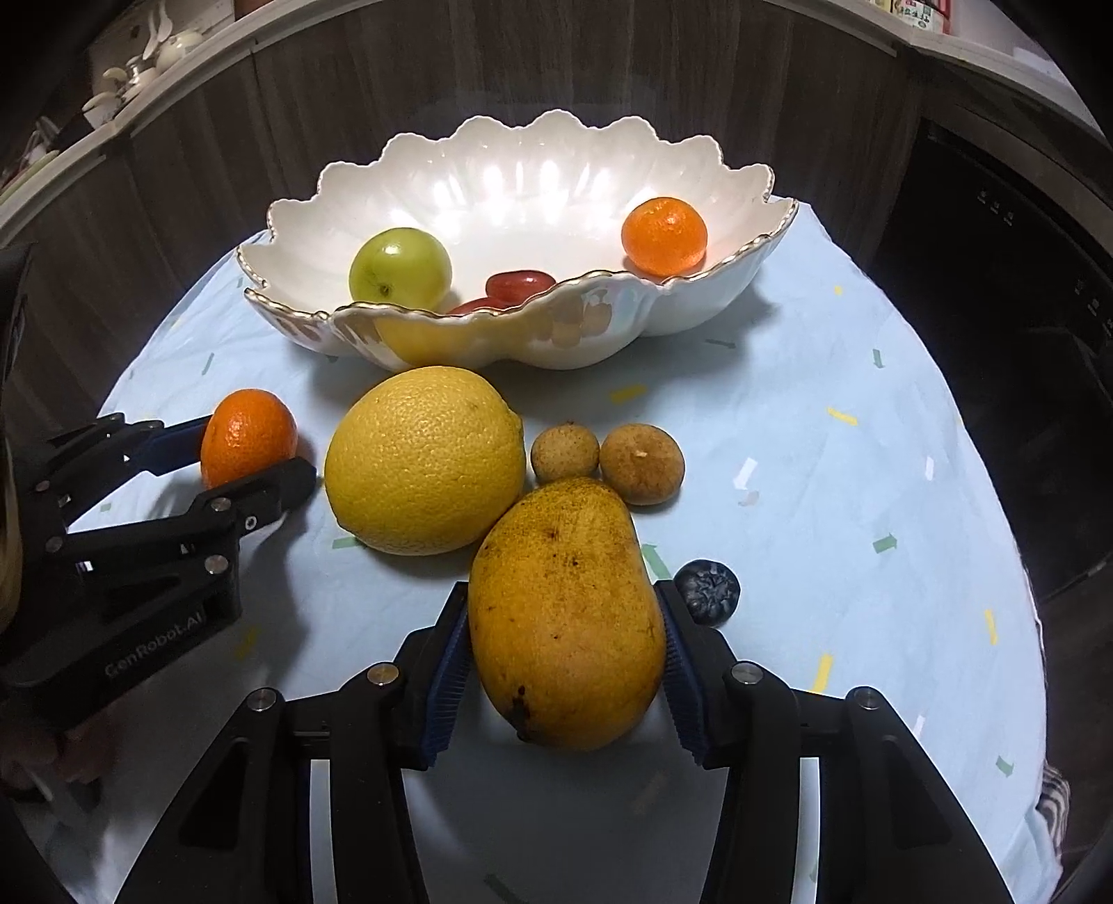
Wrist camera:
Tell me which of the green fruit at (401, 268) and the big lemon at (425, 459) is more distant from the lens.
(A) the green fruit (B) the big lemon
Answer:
(A)
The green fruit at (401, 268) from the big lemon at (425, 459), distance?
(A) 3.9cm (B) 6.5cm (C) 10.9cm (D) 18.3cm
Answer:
(C)
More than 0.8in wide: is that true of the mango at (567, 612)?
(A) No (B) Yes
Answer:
(B)
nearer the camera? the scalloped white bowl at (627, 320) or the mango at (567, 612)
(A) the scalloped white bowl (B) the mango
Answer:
(B)
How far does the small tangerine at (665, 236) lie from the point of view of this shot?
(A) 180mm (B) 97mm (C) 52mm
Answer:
(A)
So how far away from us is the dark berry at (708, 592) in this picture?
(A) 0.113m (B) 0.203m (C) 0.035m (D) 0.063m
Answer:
(A)
